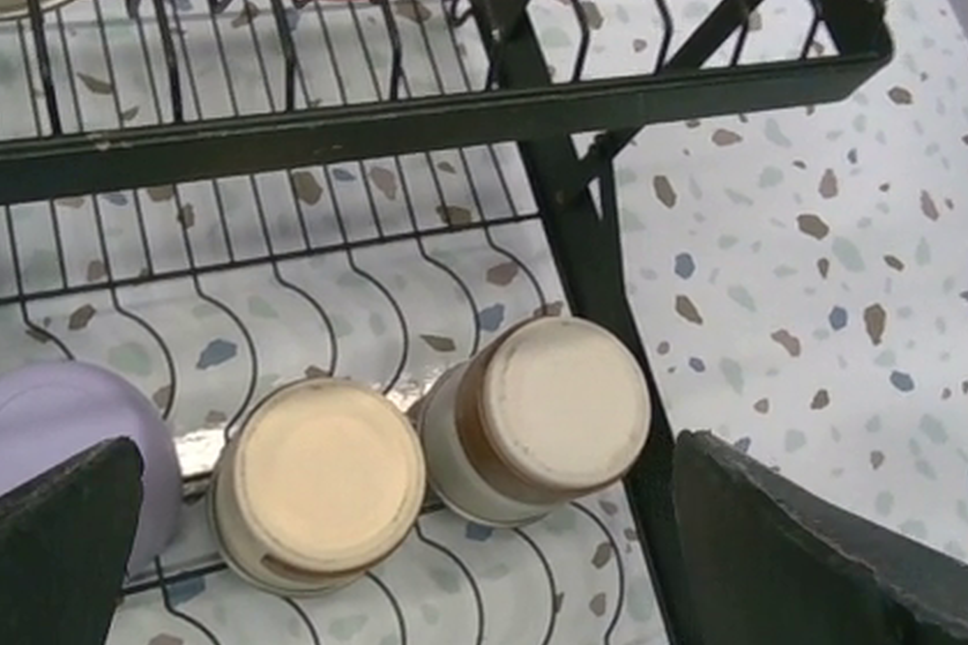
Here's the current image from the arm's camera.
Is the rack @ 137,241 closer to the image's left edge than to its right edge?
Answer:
yes
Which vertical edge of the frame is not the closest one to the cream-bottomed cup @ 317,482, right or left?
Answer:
right
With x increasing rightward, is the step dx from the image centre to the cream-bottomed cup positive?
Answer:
no
